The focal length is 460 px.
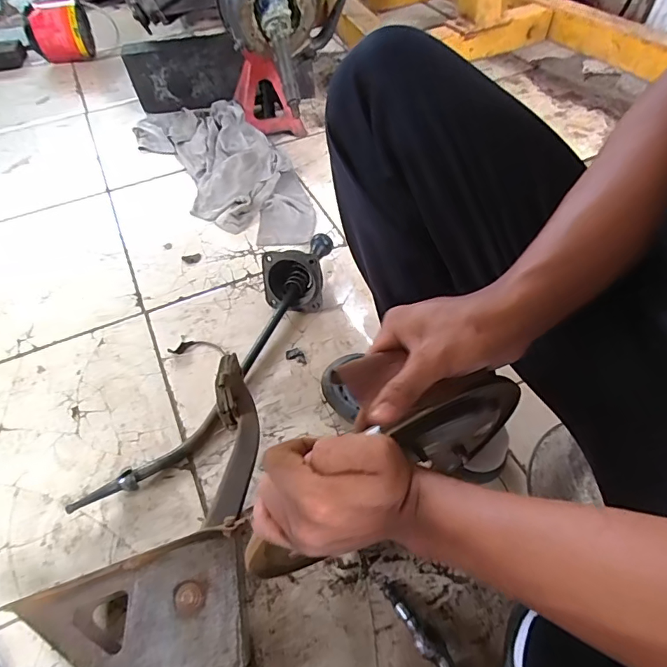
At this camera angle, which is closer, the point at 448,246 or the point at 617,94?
the point at 448,246

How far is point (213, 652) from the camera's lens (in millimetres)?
453

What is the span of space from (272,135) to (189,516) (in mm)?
895

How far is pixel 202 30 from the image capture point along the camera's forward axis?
152.7cm

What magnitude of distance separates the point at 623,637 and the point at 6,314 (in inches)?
35.60

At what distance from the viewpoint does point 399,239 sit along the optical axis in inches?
18.09

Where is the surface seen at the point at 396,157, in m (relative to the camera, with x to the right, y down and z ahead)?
(0.056, -0.157, 0.414)

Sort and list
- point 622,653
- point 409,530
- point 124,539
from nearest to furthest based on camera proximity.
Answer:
point 622,653 < point 409,530 < point 124,539

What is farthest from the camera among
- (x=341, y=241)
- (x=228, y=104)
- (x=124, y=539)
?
(x=228, y=104)

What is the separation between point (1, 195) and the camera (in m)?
0.988

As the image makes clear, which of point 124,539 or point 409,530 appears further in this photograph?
point 124,539

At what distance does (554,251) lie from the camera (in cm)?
33.2

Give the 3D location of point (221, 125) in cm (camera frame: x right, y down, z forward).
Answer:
(-25.8, -47.9, 105.1)

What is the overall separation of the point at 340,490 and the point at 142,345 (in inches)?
22.54

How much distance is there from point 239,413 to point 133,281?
0.401 metres

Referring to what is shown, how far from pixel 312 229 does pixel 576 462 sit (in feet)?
2.054

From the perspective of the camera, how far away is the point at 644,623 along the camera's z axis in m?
0.213

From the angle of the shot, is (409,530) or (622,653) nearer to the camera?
(622,653)

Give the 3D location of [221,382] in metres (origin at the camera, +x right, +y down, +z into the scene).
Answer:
(-0.143, 0.061, 0.578)

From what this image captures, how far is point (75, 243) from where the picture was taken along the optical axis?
2.930 feet

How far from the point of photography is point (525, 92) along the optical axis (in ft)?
3.823

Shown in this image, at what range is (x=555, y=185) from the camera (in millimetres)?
419

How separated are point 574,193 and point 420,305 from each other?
14.4 cm
